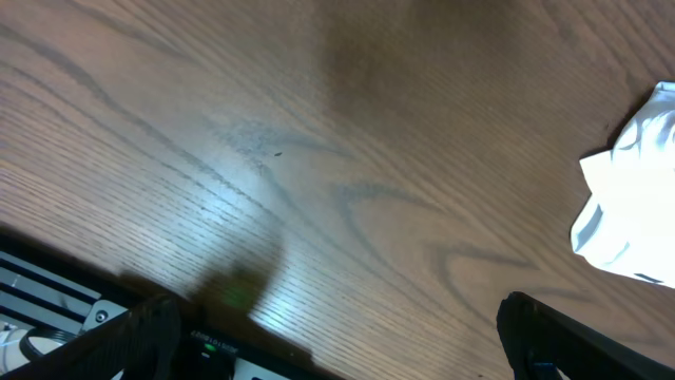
Operator: please estimate depth for pixel x=95, y=205
Answer in inches. Return JSON.
Robot: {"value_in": 11}
Operator: Distance of pixel x=101, y=210 from the lens, in inches? Return JSON.
Robot: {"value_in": 12}
Operator: From pixel x=13, y=267, how far is pixel x=305, y=150, in inches? Return JSON.
Robot: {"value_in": 10}
Operator: Checking: how far is pixel x=305, y=150 from my camera right now, in inches? Return JSON.
Robot: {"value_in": 12}
